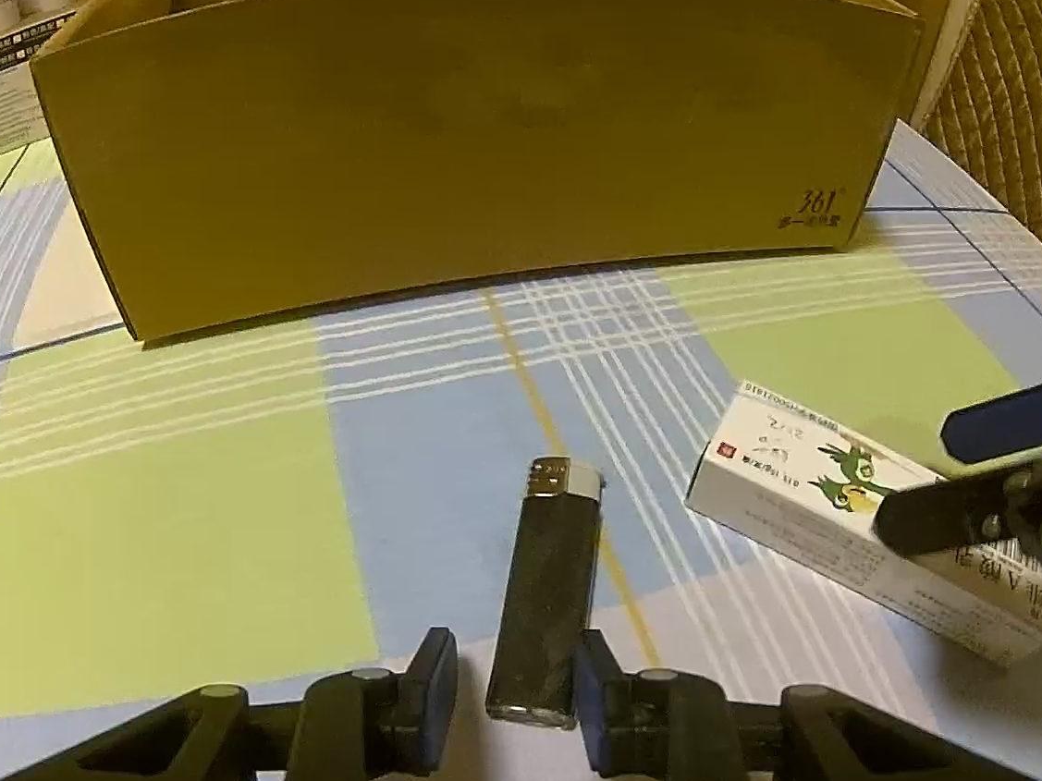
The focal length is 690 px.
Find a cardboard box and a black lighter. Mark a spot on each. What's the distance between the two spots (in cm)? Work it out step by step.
Cardboard box: pixel (364, 100), depth ≈ 19.6 cm
Black lighter: pixel (555, 555), depth ≈ 18.8 cm
Difference in the image plane ≈ 15.5 cm
Depth difference = 19.6 − 18.8 = 0.8 cm
Distance = √(difference in the image plane² + depth difference²) = √(15.5² + 0.8²) = 15.5 cm
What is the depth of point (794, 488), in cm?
18.9
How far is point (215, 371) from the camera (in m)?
0.244
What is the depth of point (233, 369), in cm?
24.6
